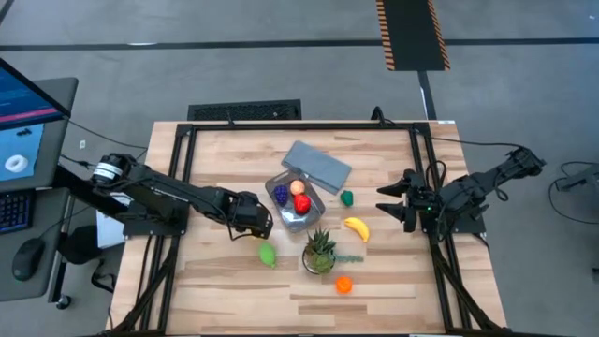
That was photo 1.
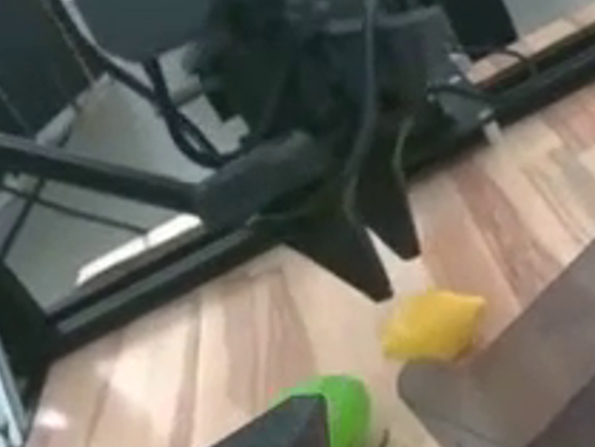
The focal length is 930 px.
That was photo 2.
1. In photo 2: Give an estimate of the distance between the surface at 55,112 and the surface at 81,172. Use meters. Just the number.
4.391
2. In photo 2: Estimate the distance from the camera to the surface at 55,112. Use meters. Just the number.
4.985
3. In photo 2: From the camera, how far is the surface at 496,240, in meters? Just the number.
0.606
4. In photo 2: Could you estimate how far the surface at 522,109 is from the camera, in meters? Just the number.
0.745
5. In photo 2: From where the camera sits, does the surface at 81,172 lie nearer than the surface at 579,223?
no
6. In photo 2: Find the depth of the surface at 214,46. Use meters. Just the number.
0.449
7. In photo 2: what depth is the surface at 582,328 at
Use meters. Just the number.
0.439
